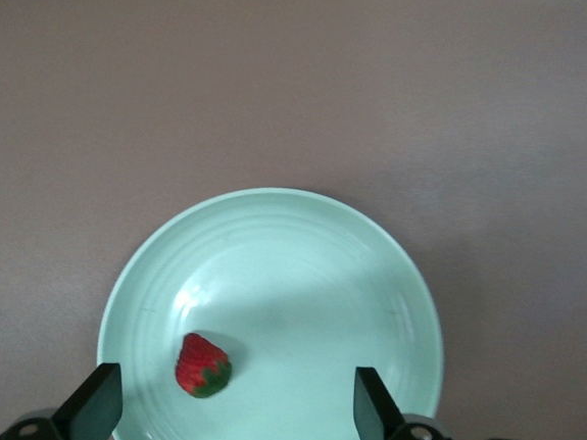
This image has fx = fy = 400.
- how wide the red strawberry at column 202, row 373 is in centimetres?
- The red strawberry at column 202, row 373 is approximately 3.1 centimeters in width.
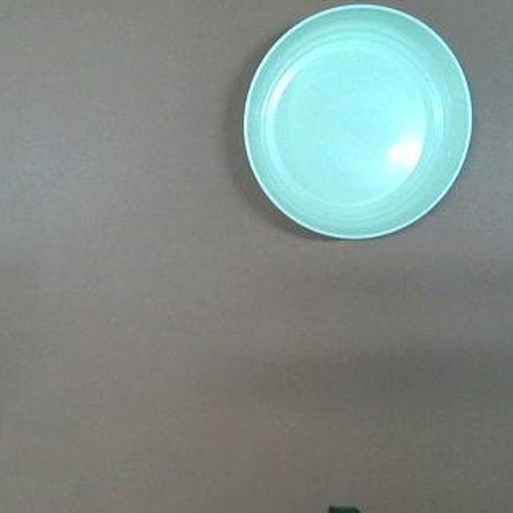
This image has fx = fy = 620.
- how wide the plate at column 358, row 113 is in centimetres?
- The plate at column 358, row 113 is approximately 19.7 centimeters in width.
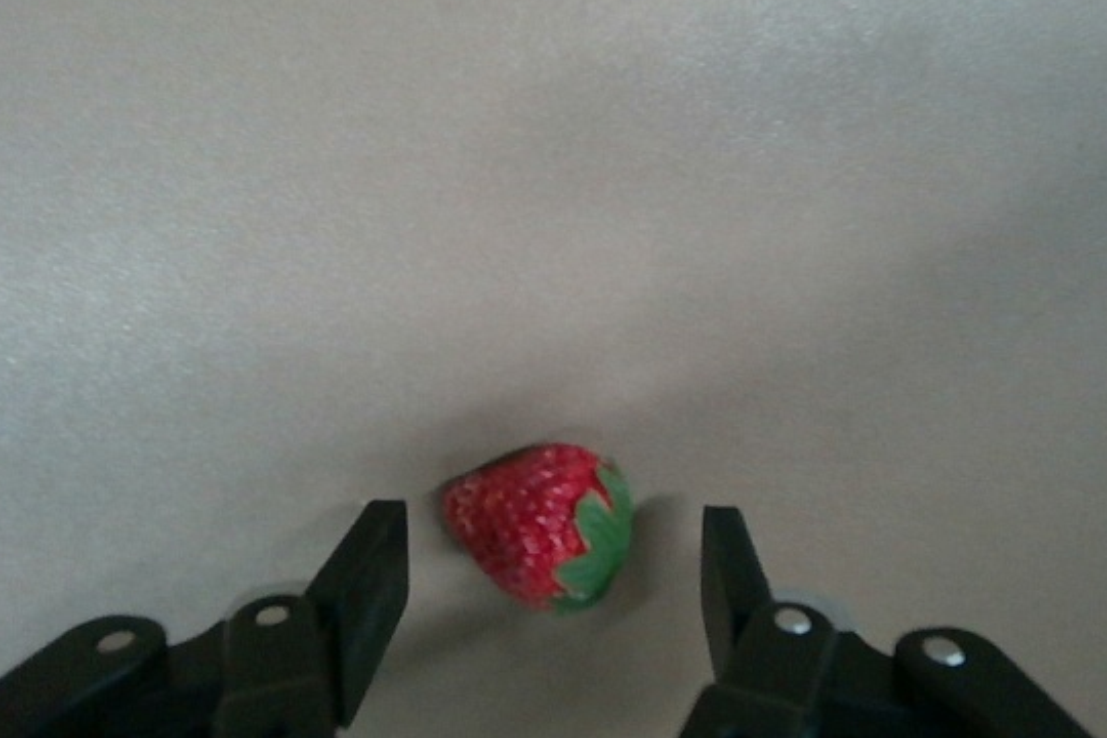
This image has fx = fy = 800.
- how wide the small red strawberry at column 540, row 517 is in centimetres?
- The small red strawberry at column 540, row 517 is approximately 3.2 centimeters in width.
